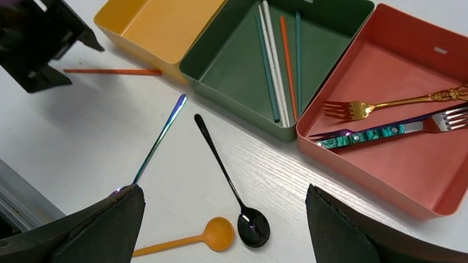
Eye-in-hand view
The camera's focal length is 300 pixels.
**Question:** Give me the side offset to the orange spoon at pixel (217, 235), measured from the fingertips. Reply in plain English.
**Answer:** That's 0.019 meters to the left.

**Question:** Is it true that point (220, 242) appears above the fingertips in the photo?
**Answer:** No.

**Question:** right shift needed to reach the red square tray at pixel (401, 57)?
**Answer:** yes

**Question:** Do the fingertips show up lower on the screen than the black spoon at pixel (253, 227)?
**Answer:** No.

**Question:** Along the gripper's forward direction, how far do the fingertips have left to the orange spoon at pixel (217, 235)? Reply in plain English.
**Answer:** 0.084 meters forward.

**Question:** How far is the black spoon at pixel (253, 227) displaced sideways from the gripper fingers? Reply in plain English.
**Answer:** Approximately 0.026 meters to the right.

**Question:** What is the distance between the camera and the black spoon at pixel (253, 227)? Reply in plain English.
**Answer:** Depth: 0.368 meters.

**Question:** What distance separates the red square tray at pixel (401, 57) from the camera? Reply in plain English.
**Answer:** The depth is 0.410 meters.

